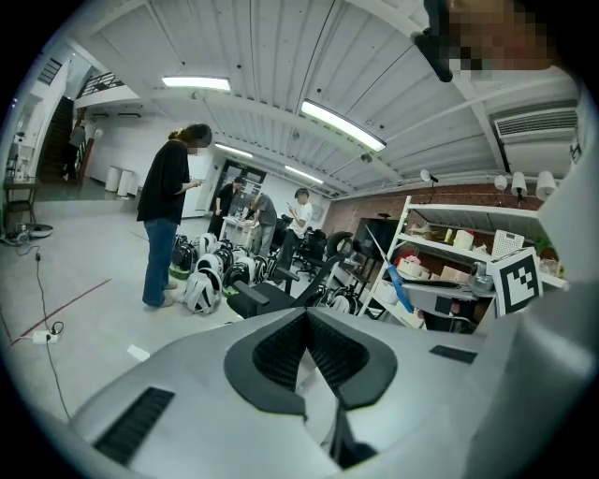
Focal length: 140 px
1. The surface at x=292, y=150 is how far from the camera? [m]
3.33 m
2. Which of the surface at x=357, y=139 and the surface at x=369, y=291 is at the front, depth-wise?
The surface at x=357, y=139
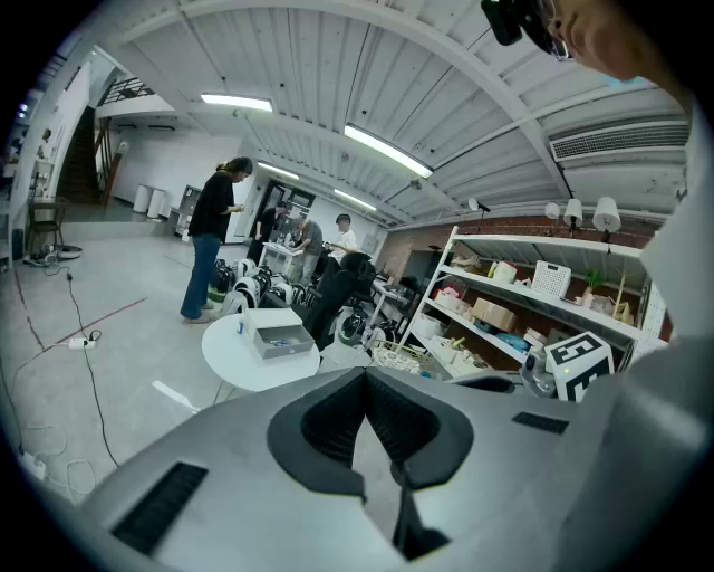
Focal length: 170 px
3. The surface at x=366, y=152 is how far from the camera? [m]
2.26 m
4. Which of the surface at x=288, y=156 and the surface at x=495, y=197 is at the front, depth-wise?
The surface at x=495, y=197
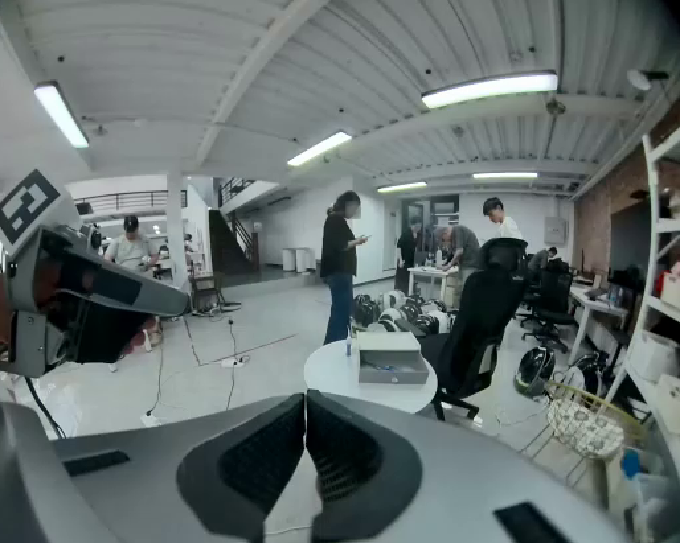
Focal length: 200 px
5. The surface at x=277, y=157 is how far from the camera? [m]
3.36 m
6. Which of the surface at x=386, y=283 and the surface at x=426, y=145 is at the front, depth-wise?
The surface at x=426, y=145
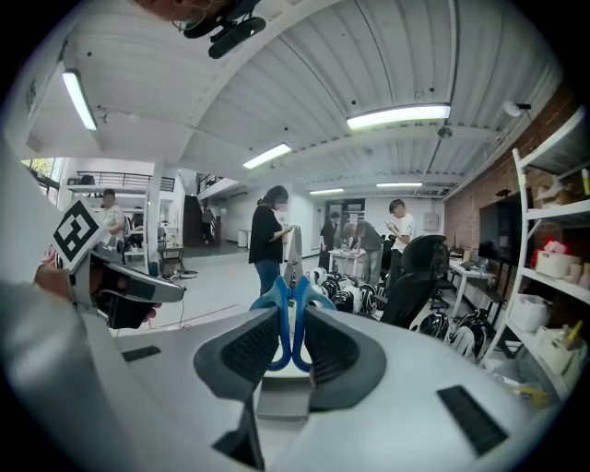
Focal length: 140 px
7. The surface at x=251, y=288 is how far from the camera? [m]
2.38 m
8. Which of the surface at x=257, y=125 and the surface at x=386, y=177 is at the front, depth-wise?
The surface at x=257, y=125
